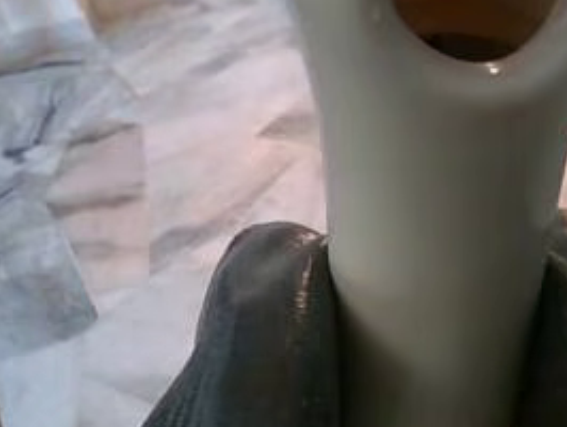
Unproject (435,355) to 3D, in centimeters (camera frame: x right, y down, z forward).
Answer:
(1.4, 1.3, 7.9)

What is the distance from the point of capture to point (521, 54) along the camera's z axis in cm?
6.5

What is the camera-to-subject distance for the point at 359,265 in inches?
3.03

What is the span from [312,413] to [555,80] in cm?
3.2

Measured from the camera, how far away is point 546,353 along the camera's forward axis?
75 mm

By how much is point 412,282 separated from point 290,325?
1.1 cm

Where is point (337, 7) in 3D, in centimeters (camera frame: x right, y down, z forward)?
(0.4, -1.5, 6.2)

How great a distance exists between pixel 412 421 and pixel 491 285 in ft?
0.062

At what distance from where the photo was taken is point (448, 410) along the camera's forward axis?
3.32 inches

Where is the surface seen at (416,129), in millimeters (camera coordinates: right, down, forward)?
(10, -6, 65)

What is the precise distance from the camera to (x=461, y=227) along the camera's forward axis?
0.230ft

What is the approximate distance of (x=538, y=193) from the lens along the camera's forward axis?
7.1 cm

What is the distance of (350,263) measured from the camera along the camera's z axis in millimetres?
78

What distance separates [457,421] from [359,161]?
0.104 ft

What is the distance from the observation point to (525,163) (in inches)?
2.65

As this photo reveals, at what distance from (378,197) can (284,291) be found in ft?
0.046

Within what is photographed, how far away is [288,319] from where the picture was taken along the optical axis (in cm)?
7.6
